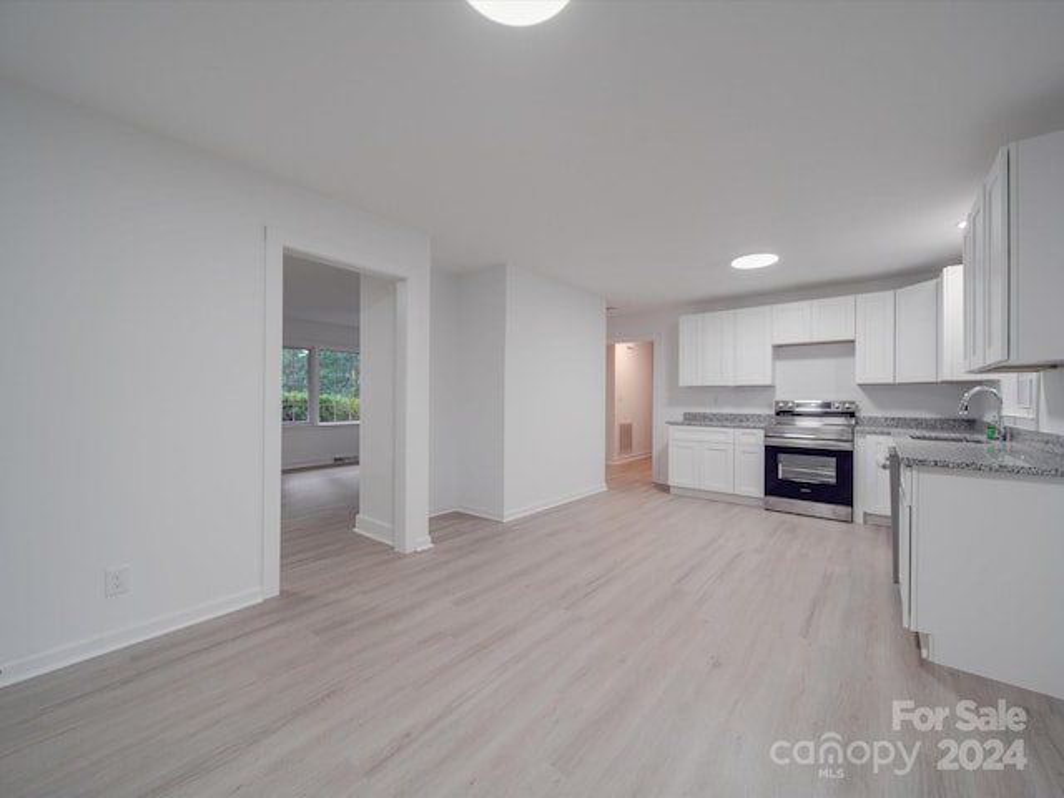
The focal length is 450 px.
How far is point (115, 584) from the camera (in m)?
2.057
